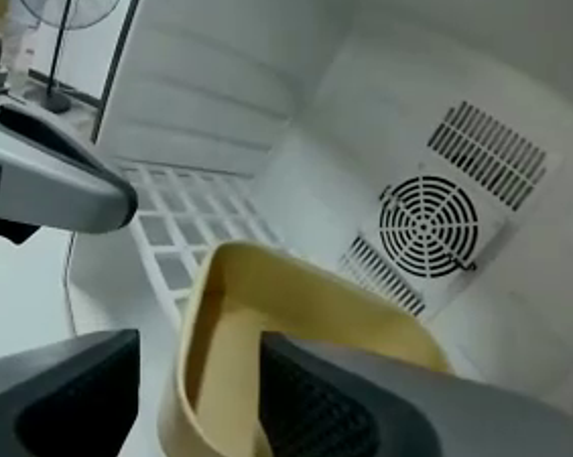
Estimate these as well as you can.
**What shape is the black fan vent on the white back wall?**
round

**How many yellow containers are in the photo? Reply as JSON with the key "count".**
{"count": 1}

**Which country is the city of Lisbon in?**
Portugal

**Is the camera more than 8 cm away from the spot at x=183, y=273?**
Yes

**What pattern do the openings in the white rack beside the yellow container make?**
a grid

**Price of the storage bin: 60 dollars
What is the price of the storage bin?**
60 dollars

